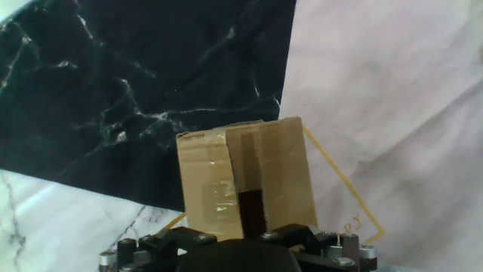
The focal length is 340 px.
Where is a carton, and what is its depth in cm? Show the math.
Position in the image: (244, 165)
Opposite edges: (184, 190), (308, 171)
Apparent size = √((308 − 184)² + (190 − 171)²) = 125 px
True size ≈ 10.8 cm
Depth = focal length × true size / apparent size = 340 × 10.8 / 125 = 29.4 cm
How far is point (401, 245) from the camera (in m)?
0.436
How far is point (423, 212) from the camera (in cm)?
43.6
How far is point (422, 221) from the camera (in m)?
0.436
